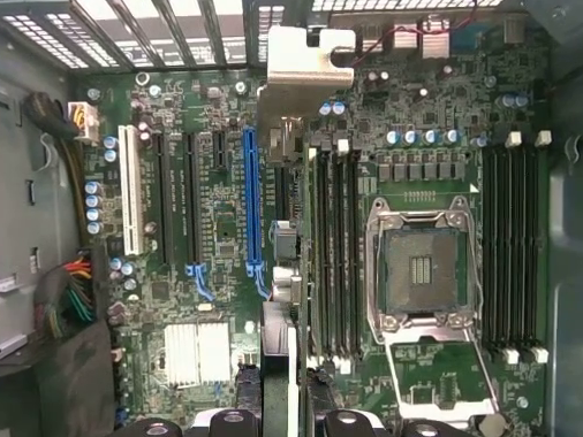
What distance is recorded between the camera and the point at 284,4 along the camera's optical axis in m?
0.215

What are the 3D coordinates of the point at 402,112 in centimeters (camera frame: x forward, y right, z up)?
(31.9, 7.5, 7.2)

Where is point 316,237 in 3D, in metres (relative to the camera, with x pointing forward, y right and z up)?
(0.314, 0.017, -0.013)

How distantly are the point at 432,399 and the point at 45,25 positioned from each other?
337 millimetres

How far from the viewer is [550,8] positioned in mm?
262

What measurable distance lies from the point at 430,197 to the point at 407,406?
140 millimetres

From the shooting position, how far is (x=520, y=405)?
1.082 feet

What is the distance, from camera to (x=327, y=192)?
0.314 meters

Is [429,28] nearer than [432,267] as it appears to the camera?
Yes

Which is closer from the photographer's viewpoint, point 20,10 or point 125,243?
point 20,10

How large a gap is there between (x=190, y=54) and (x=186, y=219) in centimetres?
10.6

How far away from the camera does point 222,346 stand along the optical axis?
312 millimetres

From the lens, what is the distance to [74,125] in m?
0.264

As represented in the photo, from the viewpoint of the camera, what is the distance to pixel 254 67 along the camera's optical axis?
1.019ft

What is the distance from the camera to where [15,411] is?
0.185 meters

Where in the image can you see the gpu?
(290, 342)

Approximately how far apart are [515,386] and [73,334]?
303 millimetres

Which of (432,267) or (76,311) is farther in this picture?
(432,267)
